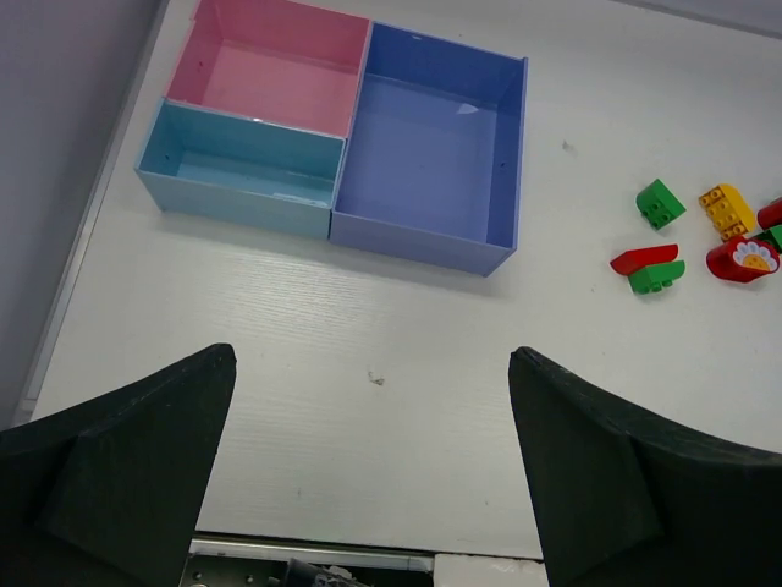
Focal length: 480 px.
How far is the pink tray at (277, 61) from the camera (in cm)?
49.4
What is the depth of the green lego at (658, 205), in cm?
52.8
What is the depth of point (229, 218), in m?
0.458
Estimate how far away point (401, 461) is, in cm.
42.3
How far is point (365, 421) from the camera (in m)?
0.429
